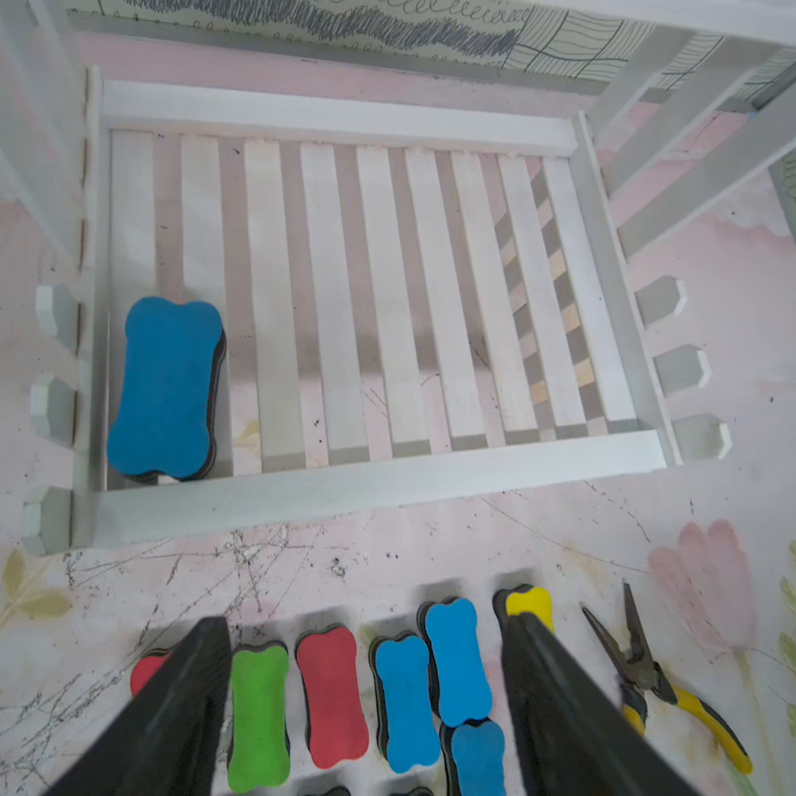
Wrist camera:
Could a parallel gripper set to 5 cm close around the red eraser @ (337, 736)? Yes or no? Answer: yes
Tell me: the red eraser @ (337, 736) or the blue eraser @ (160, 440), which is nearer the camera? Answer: the blue eraser
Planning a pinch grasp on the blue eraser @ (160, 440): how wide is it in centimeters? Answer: about 3.6 cm
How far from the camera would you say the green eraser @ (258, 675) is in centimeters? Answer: about 27.8 cm
